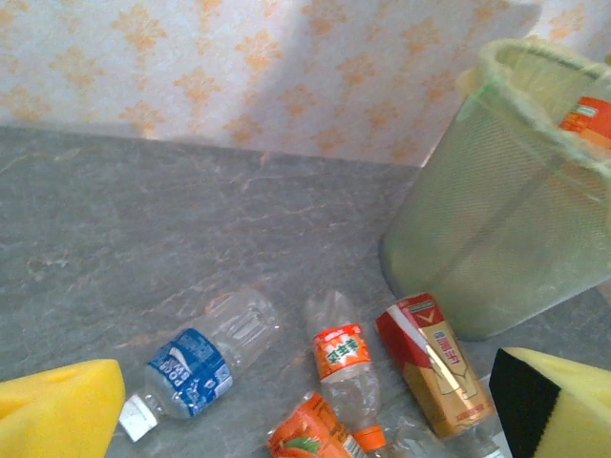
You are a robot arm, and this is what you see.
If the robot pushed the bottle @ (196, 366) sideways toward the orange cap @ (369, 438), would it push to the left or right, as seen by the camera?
right
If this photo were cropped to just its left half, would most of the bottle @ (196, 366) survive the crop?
yes
